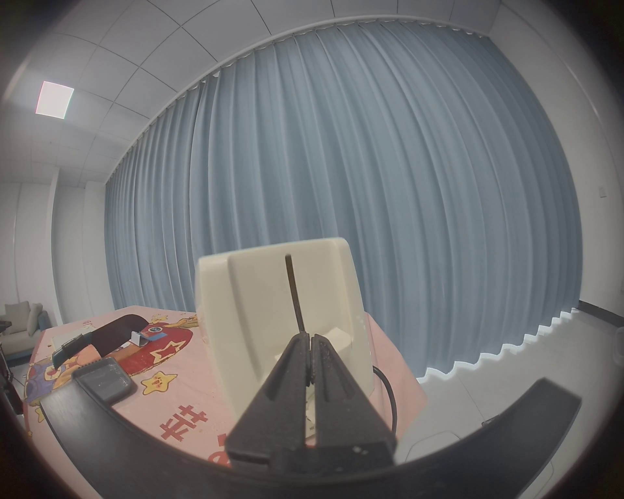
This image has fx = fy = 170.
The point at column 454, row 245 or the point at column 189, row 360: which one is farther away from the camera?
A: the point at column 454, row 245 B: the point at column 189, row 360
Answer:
A
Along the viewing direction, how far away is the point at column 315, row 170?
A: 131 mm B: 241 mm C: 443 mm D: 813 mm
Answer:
D
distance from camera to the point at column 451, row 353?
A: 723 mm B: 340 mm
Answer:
A
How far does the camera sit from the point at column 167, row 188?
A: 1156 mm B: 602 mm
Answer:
A
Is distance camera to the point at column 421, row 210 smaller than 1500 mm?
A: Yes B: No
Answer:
A
